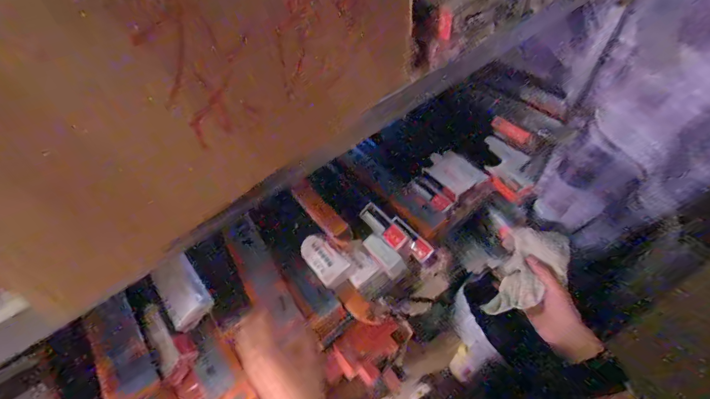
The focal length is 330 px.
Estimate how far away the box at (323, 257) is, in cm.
44.8
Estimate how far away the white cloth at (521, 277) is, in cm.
45.0
